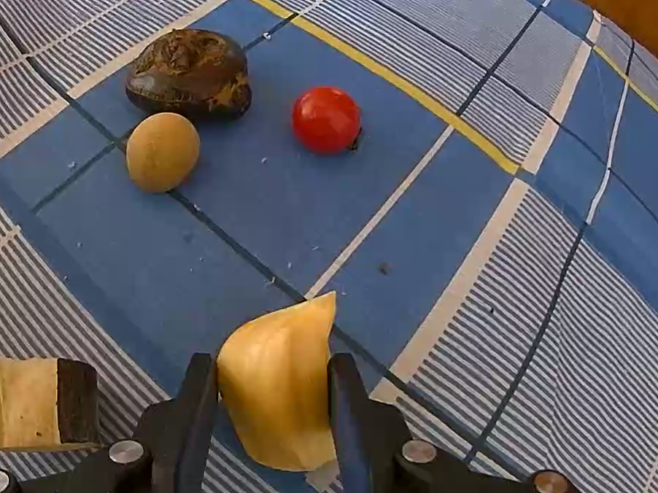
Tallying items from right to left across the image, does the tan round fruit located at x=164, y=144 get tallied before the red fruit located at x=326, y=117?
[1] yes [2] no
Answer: 2
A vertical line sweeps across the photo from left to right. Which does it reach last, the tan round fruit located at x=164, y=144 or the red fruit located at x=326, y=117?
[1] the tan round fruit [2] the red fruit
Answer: 2
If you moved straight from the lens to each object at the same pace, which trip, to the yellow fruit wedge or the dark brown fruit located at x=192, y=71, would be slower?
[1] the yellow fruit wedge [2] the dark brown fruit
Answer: 2
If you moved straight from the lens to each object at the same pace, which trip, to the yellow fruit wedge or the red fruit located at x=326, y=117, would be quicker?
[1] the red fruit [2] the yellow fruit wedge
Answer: 2
